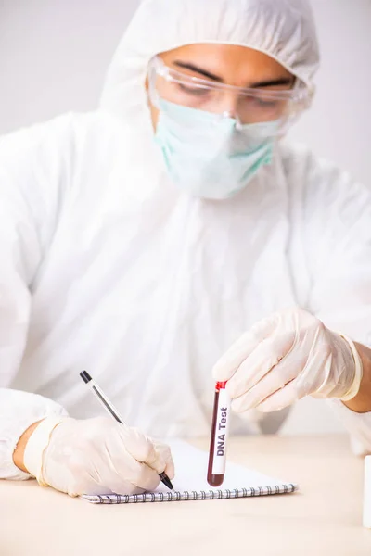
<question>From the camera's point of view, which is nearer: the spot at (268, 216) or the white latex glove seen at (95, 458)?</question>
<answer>The white latex glove seen at (95, 458).</answer>
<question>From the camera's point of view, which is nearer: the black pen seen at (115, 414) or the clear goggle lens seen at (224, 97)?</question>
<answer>The black pen.</answer>
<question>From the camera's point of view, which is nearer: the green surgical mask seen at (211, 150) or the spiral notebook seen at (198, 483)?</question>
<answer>The spiral notebook.</answer>
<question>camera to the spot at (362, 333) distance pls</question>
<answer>122.9 centimetres.</answer>
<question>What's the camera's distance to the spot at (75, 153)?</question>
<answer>127.0 centimetres.</answer>
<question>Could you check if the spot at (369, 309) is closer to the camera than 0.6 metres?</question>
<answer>No.</answer>
